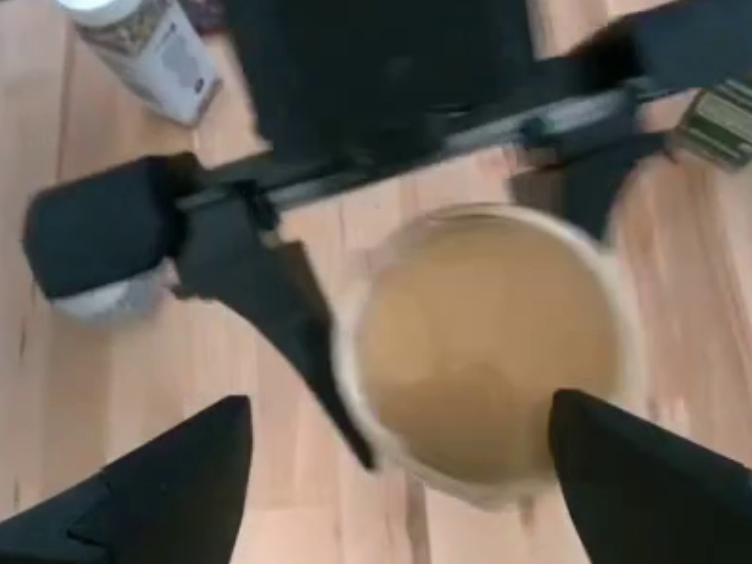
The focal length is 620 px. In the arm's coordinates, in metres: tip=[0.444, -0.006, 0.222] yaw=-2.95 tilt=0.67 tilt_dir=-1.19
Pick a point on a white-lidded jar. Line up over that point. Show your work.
White-lidded jar: pixel (124, 10)
Spot straight below the gripper: (415, 430)
Gap right in the image ≈ -0.139 m
Gap up in the image ≈ 0.214 m
Image right, in the arm's axes = (cos(yaw), sin(yaw)) = (cos(-2.95), sin(-2.95)) = (-0.982, -0.190)
Image up, in the arm's axes = (-sin(yaw), cos(yaw)) = (0.190, -0.982)
Move = gap right · image right + gap up · image up = -0.139 · (-0.982, -0.190) + 0.214 · (0.190, -0.982) = (0.177, -0.184) m
Target = tip + move = (0.444, -0.006) + (0.177, -0.184) = (0.621, -0.190) m
Length of the move = √(0.177² + (-0.184)²) = 0.255 m
Already lined up (within 0.02 m)? 0.255 ≥ 0.02, so no
